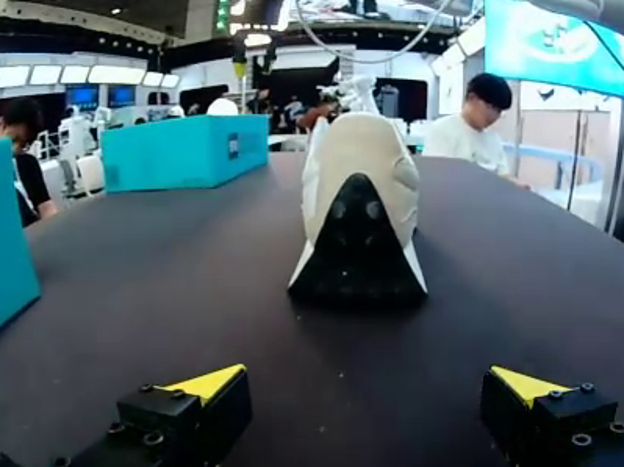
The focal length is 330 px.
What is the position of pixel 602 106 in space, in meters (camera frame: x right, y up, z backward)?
(2.844, 1.361, -2.187)

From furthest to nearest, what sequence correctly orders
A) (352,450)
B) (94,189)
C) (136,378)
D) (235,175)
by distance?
(94,189) → (235,175) → (136,378) → (352,450)

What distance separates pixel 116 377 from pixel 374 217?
0.172m

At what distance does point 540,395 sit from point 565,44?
1886mm

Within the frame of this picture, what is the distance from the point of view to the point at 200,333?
190 millimetres

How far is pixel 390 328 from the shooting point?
189 millimetres

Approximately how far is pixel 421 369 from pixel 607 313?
0.165m

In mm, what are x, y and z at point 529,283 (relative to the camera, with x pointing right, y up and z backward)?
(177, -41, -227)

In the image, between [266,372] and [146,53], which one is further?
[146,53]

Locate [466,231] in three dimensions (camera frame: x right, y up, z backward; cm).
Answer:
(17.5, 0.3, -34.8)

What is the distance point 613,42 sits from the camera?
0.874 m

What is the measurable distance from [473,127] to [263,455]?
1.651 meters

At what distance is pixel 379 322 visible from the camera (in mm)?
197

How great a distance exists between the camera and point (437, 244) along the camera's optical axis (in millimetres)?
315

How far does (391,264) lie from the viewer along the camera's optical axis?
0.639 ft

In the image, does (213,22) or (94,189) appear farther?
(213,22)

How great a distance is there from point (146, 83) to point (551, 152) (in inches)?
308.85

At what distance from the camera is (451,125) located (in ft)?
4.905

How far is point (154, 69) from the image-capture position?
697.8 cm

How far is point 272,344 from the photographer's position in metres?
0.181

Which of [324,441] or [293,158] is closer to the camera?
[324,441]

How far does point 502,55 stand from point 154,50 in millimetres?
8339

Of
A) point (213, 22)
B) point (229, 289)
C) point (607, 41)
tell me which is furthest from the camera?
point (213, 22)
